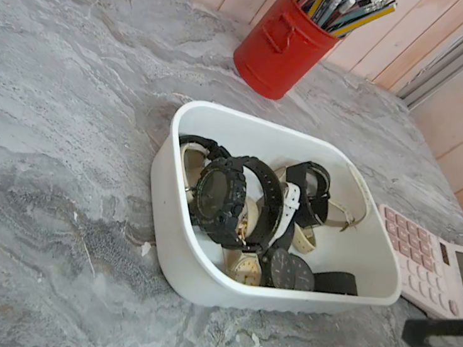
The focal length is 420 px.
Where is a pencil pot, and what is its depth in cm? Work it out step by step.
Position in the image: (284, 45)
Endpoints: (245, 81), (309, 18)
Size in pixels = sqrt((309 - 245)^2 + (81 - 18)^2) = 90 px
Actual size ≈ 10.7 cm
Distance = focal length * actual size / size in pixels = 420 * 10.7 / 90 = 49.9 cm
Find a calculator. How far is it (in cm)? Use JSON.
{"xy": [448, 286], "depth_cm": 50.1}
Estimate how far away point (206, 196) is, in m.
0.340
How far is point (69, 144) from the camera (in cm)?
35.5
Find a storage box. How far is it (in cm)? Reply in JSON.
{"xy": [355, 249], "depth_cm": 42.9}
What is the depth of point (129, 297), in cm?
31.0
